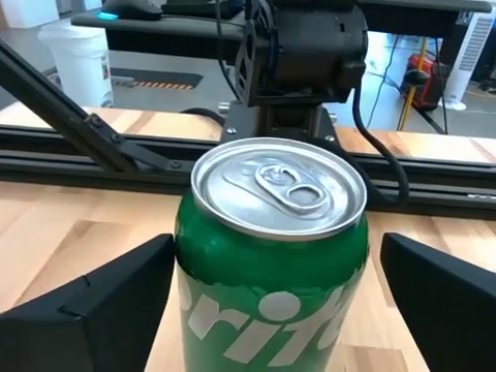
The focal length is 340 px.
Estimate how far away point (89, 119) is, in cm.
27.7
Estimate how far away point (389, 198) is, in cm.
29.3
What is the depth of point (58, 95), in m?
0.270
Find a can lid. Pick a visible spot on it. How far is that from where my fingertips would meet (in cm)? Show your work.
Where the fingertips would meet: pixel (282, 245), depth ≈ 10.9 cm
Can lid: pixel (279, 189), depth ≈ 10.0 cm
Ahead = object depth - fingertip depth = 10.0 - 10.9 = -0.9 cm
Right of the fingertips ≈ -0.2 cm
Down from the fingertips ≈ -1.8 cm
Distance = √(ahead² + right² + down²) = √((-0.9)² + (-0.2)² + (-1.8)²) = 2.0 cm
